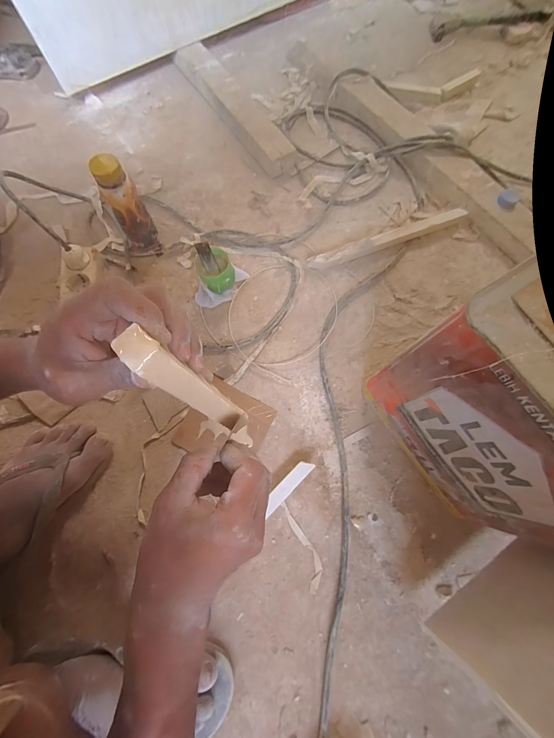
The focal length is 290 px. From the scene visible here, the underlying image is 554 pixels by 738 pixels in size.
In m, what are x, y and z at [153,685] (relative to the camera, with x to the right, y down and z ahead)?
(-0.075, 0.193, 0.177)

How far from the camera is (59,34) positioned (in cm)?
53.1

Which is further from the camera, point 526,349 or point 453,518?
point 453,518

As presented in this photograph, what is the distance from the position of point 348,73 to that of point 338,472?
789mm

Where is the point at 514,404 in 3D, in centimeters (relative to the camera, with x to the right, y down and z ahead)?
(17.6, 2.6, 21.6)

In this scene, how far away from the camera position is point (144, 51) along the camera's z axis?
1.962 feet

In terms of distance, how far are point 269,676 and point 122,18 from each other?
108.4 cm

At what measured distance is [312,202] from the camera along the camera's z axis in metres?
0.561

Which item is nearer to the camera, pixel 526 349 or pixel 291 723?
pixel 526 349

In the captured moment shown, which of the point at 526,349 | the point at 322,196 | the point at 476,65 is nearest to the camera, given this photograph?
the point at 526,349

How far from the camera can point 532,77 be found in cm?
68.7

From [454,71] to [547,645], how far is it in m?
1.019

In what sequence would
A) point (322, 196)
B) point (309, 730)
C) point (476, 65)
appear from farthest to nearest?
point (476, 65) > point (322, 196) > point (309, 730)

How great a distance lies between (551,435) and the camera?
0.203 meters

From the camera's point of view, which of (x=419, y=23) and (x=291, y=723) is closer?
(x=291, y=723)

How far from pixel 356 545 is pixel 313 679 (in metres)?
0.158

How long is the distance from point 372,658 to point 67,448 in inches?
18.76

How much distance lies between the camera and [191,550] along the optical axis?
0.181m

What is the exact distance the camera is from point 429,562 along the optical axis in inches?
15.35

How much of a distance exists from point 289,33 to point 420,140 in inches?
19.15

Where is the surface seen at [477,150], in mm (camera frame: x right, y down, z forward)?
(421, -460, 616)

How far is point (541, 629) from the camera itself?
238 millimetres

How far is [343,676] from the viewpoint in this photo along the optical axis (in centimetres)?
35.6
